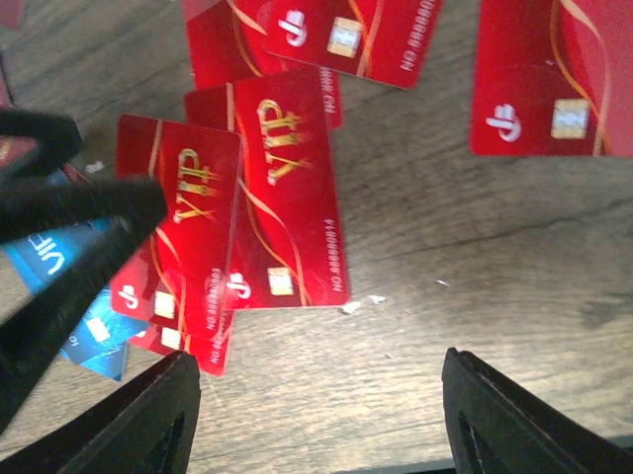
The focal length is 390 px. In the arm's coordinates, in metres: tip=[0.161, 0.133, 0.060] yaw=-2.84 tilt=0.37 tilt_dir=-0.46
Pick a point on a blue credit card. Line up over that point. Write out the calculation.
Blue credit card: pixel (45, 254)
Spot straight below the gripper: (358, 305)
Error right in the image ≈ -0.145 m
Error up in the image ≈ 0.012 m
Image right, in the arm's axes = (cos(yaw), sin(yaw)) = (cos(-2.84), sin(-2.84)) = (-0.955, -0.297)
Image up, in the arm's axes = (-sin(yaw), cos(yaw)) = (0.297, -0.955)
Move = error right × image right + error up × image up = -0.145 × (-0.955, -0.297) + 0.012 × (0.297, -0.955) = (0.142, 0.032) m
New position = tip + move = (0.161, 0.133) + (0.142, 0.032) = (0.303, 0.165) m
Length of the move = √(0.142² + 0.032²) = 0.146 m
Lined up already (within 0.02 m)? 0.146 ≥ 0.02, so no
